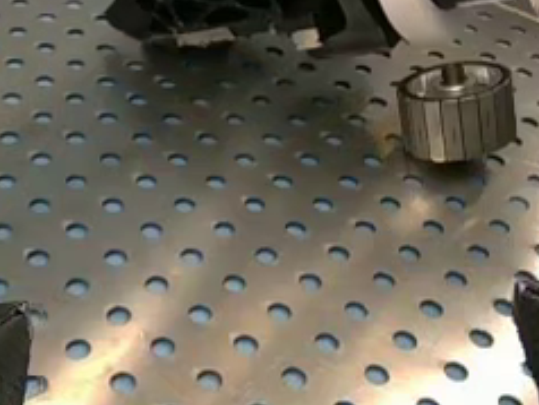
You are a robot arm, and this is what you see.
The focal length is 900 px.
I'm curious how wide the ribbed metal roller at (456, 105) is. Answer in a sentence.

From the image, the width of the ribbed metal roller at (456, 105) is estimated at 3.4 cm.

